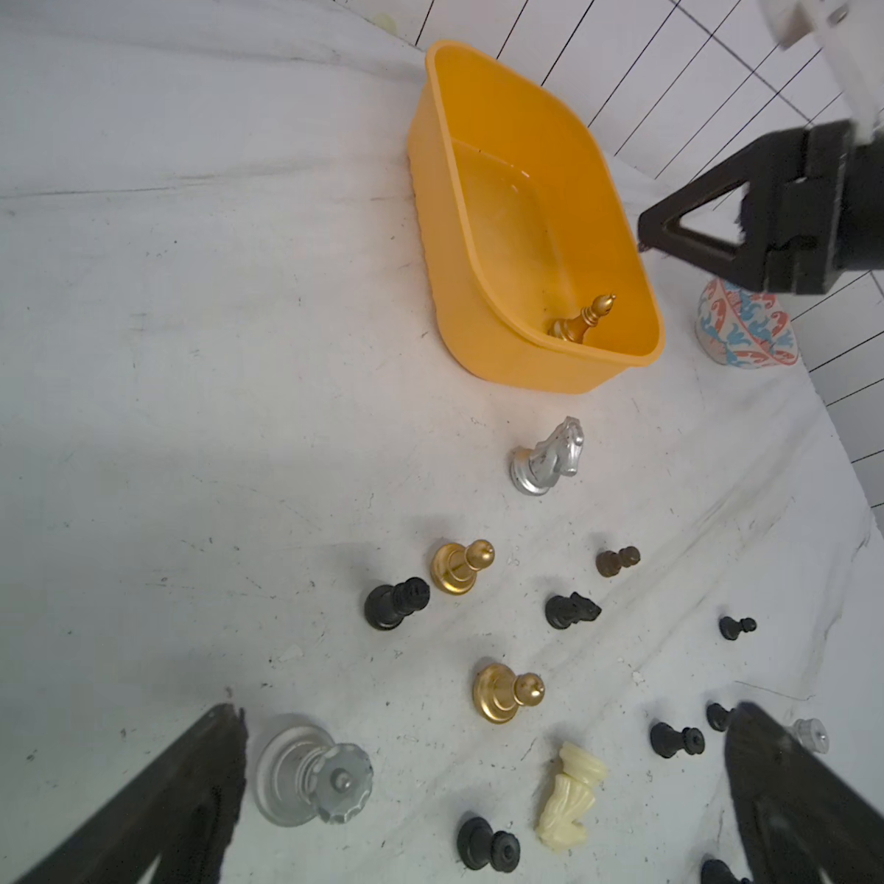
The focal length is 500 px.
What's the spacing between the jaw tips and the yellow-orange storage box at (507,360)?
22.7 centimetres
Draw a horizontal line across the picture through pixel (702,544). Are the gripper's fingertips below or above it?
Below
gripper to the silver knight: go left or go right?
Right
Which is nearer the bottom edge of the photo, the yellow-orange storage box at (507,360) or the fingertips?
The fingertips
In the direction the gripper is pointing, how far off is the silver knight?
19.6 centimetres
